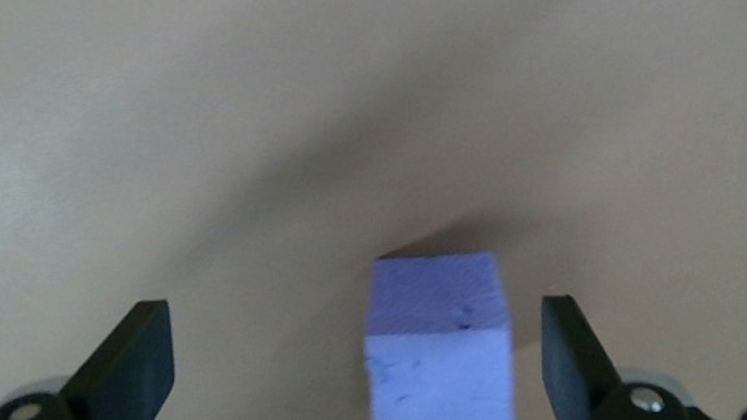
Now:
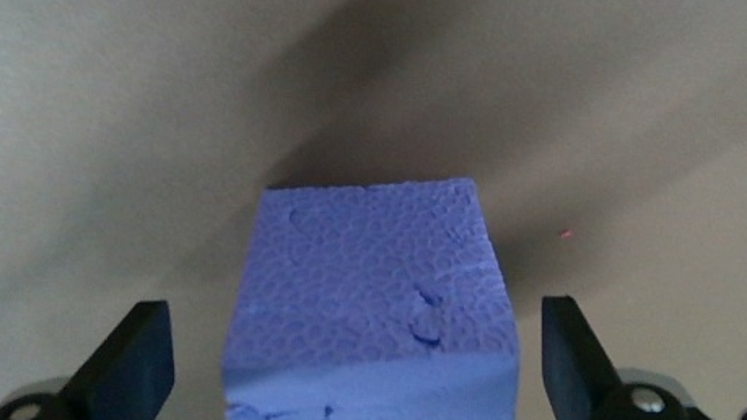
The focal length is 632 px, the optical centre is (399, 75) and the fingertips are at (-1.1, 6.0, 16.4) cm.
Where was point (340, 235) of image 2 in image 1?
[419, 281]
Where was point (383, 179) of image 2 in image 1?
[440, 253]
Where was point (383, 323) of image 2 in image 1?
[442, 318]
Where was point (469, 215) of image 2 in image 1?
[490, 270]
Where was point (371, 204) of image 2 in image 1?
[434, 266]
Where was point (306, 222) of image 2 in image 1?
[400, 275]
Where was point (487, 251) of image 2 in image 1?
[498, 287]
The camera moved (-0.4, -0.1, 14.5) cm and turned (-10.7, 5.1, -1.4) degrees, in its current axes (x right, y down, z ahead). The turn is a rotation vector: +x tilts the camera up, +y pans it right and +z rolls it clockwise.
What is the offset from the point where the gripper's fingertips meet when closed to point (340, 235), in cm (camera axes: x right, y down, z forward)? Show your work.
In image 1: (419, 281)
Lens distortion: small
Without the rotation = (419, 281) rotated by (10.7, -5.1, 1.4) degrees = (359, 156)
Disparity in y = 156 - 235 = -79 px
Pixels from centre = 156 - 75 = 81 px
Depth = (focal length * move down - pixels from centre * move ahead) / disparity = (632 * (-0.1) - 81 * 14.5) / (-79) = (-63.2 - 1174.5) / (-79) = -1237.7 / (-79) = 15.7 cm
Right of the camera = (x - centre x) * depth / focal length = (340 - 399) * 15.7 / 632 = -1.5 cm
Down from the camera = (y - centre y) * depth / focal length = (235 - 75) * 15.7 / 632 = 4.0 cm
Offset = (right, down, depth) - fingertips = (-1.5, 4.0, 15.7) - (-1.1, 6.0, 16.4) = (-0.4, -2.0, -0.7) cm
Between the fingers? no
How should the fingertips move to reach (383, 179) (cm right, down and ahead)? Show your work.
In image 1: (440, 253)
Lens distortion: small
Without the rotation = (440, 253) rotated by (10.7, -5.1, 1.4) degrees = (380, 131)
Disparity in y = 131 - 179 = -48 px
Pixels from centre = 131 - 75 = 56 px
Depth = (focal length * move down - pixels from centre * move ahead) / disparity = (632 * (-0.1) - 56 * 14.5) / (-48) = (-63.2 - 812) / (-48) = -875.2 / (-48) = 18.2 cm
Right of the camera = (x - centre x) * depth / focal length = (383 - 399) * 18.2 / 632 = -0.5 cm
Down from the camera = (y - centre y) * depth / focal length = (179 - 75) * 18.2 / 632 = 3.0 cm
Offset = (right, down, depth) - fingertips = (-0.5, 3.0, 18.2) - (-1.1, 6.0, 16.4) = (0.6, -3.0, 1.8) cm
Between the fingers? no
